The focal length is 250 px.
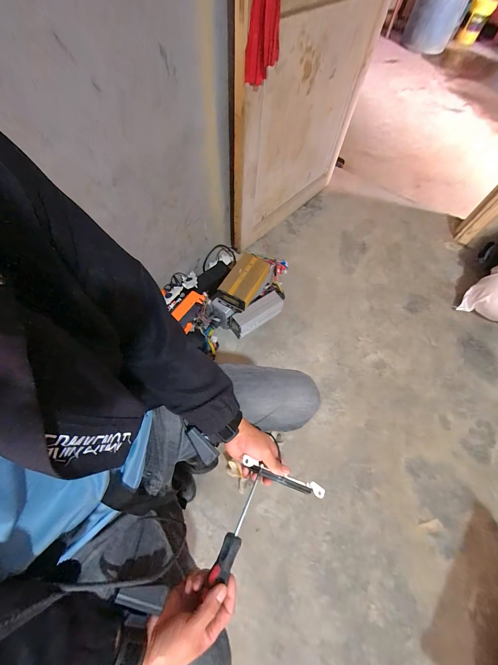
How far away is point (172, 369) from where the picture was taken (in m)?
0.38

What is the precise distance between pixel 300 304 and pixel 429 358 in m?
0.58

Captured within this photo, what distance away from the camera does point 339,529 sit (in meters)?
0.77

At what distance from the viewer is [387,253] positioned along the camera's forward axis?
1268 millimetres

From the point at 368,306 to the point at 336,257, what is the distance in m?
0.30

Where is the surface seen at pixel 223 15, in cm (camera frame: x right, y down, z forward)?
(-7.6, -96.0, 75.5)

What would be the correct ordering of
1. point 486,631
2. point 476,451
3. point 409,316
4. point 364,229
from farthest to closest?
1. point 364,229
2. point 409,316
3. point 476,451
4. point 486,631

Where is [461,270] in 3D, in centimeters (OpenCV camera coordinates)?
(105.1, -30.6, 123.5)

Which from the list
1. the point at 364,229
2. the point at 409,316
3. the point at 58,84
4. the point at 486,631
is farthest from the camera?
the point at 364,229

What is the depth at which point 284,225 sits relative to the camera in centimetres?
135.4

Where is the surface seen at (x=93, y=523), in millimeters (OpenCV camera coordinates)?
(-206, 253, 331)

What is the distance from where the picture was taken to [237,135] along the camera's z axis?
2.863 feet

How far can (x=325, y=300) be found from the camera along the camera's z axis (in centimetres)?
115.8

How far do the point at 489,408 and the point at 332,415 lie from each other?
60.5cm

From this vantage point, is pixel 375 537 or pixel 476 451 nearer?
pixel 375 537

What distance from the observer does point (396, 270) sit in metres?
1.22

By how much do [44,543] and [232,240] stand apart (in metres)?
1.19

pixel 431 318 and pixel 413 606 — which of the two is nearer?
pixel 413 606

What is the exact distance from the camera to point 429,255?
4.158ft

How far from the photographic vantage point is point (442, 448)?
0.89 metres

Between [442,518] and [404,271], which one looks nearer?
[442,518]

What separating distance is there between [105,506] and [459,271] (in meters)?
1.61

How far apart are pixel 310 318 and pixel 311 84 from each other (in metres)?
0.87
